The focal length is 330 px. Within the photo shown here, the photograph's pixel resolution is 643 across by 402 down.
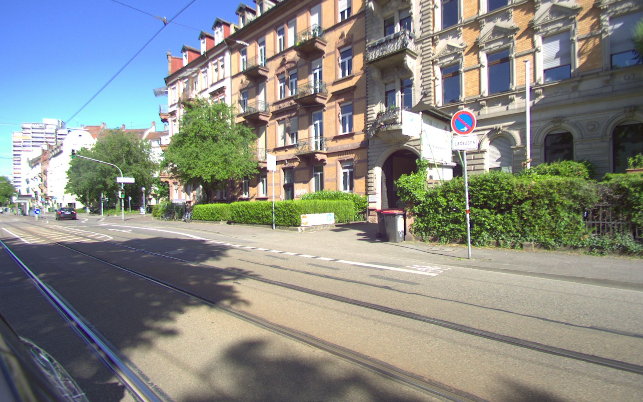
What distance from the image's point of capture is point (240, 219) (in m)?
19.6

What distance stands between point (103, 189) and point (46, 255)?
44.9 meters

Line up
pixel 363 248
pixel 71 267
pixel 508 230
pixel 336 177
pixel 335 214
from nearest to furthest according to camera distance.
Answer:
1. pixel 71 267
2. pixel 508 230
3. pixel 363 248
4. pixel 335 214
5. pixel 336 177

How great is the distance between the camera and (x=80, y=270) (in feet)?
27.4

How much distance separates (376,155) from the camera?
19.5m

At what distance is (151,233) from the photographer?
64.8 ft

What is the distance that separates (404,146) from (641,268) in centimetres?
1234

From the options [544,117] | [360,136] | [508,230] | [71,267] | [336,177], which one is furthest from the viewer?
[336,177]

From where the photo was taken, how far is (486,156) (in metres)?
15.6

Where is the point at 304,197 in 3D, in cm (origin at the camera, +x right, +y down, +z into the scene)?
(-81, -17, 2221)

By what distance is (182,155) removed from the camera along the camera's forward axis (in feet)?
77.3

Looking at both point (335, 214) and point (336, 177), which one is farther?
point (336, 177)

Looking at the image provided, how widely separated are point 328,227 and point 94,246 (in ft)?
34.3

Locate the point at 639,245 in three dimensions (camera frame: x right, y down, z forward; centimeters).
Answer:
(740, 102, 765)

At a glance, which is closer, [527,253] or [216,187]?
[527,253]

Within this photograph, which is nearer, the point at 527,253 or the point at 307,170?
the point at 527,253

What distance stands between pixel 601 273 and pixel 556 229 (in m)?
2.37

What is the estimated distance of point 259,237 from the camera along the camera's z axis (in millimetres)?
15900

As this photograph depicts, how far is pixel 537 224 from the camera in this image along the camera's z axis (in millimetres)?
9018

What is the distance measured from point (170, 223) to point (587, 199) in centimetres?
2794

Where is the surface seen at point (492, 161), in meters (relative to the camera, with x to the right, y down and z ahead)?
(8.18, -1.71, 15.53)

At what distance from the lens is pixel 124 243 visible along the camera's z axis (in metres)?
14.9

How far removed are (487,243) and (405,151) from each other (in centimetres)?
951
